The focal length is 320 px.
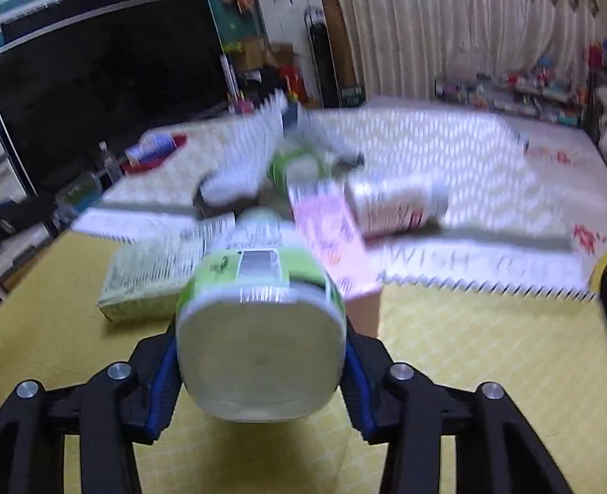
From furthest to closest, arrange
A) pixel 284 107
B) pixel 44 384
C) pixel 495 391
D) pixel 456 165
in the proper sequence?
pixel 456 165, pixel 284 107, pixel 44 384, pixel 495 391

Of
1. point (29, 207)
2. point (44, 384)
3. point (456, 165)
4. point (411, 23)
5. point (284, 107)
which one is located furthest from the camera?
point (411, 23)

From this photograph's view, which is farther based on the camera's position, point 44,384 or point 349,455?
point 44,384

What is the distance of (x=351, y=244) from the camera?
187mm

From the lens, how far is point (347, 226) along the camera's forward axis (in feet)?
0.66

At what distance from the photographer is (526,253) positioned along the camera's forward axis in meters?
0.22

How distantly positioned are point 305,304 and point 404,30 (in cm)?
286.5

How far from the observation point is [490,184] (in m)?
0.30

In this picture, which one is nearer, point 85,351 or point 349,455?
point 349,455

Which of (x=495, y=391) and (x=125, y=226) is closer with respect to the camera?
(x=495, y=391)

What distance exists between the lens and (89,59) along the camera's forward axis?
1.09 m

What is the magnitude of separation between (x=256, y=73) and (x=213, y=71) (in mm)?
291

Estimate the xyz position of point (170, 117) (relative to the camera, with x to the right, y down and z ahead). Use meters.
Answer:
(-0.756, -0.752, 1.628)

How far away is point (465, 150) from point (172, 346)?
0.38 meters

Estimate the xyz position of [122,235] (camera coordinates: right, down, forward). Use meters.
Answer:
(-0.206, -0.012, 0.324)

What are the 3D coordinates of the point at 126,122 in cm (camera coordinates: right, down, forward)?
(-91.4, -65.5, 140.1)

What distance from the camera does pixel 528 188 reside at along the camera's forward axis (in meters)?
0.28

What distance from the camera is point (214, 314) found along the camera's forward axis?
82 mm

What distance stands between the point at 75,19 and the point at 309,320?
174.5 centimetres

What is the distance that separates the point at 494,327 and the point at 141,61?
185.3cm

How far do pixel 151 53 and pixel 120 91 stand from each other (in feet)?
0.98

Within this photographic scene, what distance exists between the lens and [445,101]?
2.11 metres

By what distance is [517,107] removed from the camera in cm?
174.2
